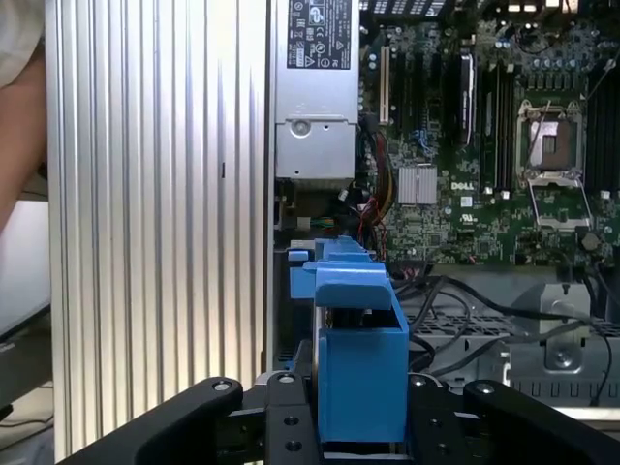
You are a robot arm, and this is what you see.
- Quick one: depth of the spot at [509, 233]?
- 17.8 inches.
- Is the spot at [221, 187] set back farther from the camera than the spot at [391, 408]? (Y/N)
- Y.
- What's the z-distance of the spot at [291, 351] from the camera?
- 15.4 inches.
- What's the spatial distance between the spot at [117, 77] and the spot at [252, 200]?
- 8.6 inches.
- Along the viewing direction, how far away is the spot at [117, 77]?
- 18.0 inches.
